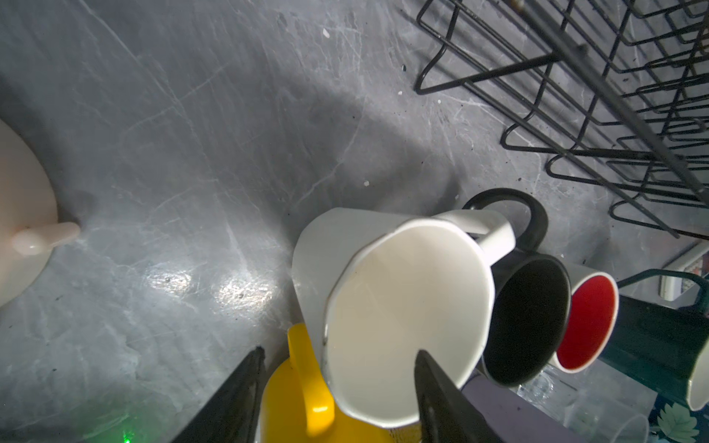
How deep is the white mug near 594,288 relative to the fingertips, in the gripper's pointing direction?
Answer: That'd be 4.3 in.
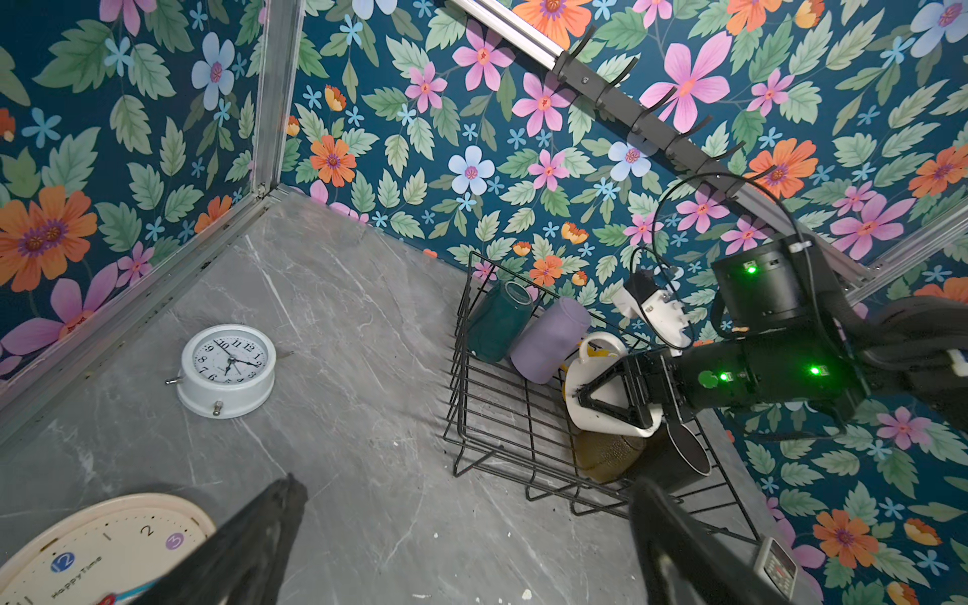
How deep is the white clock near 227,379 relative to the fingertips, in the gripper's pointing direction?
Answer: That'd be 8.4 in.
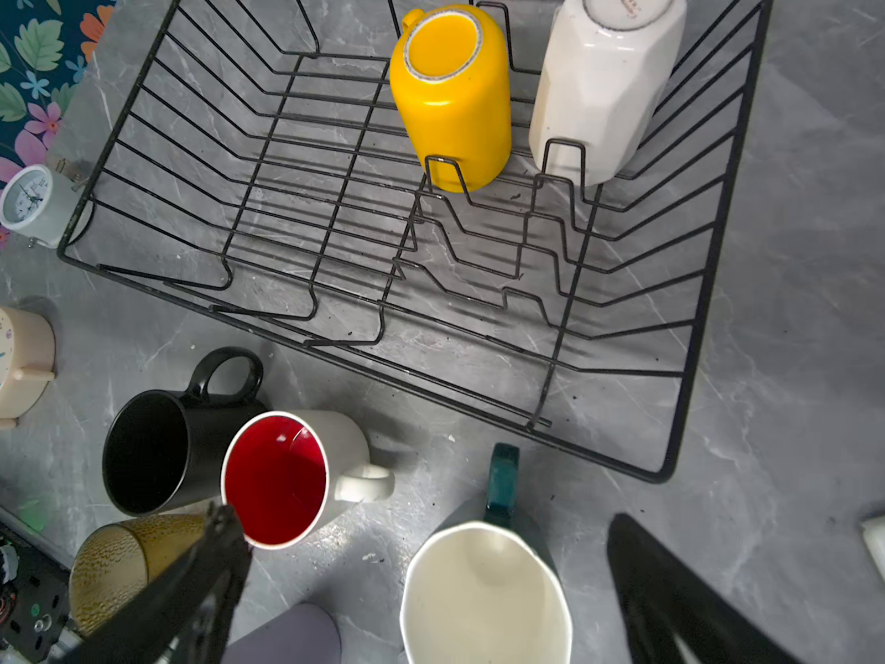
How deep is the dish rack near 518,300 relative to the fingertips, in the gripper's pointing direction?
Answer: That'd be 9.1 in.
